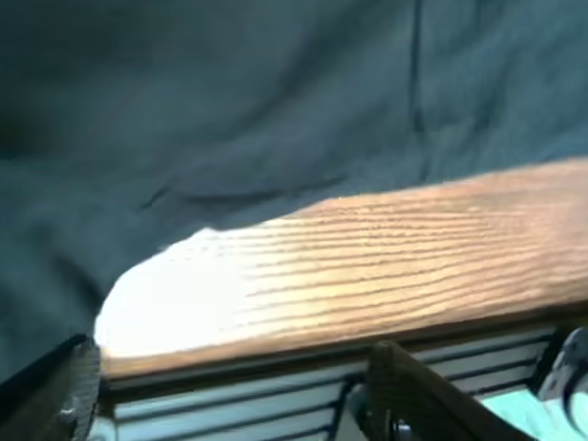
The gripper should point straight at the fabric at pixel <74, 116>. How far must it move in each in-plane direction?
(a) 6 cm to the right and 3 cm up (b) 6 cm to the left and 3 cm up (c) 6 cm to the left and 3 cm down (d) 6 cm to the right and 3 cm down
(b)
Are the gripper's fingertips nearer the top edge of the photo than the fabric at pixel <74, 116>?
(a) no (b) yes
(a)
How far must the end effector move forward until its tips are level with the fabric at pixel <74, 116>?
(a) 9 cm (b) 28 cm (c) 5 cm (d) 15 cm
(a)
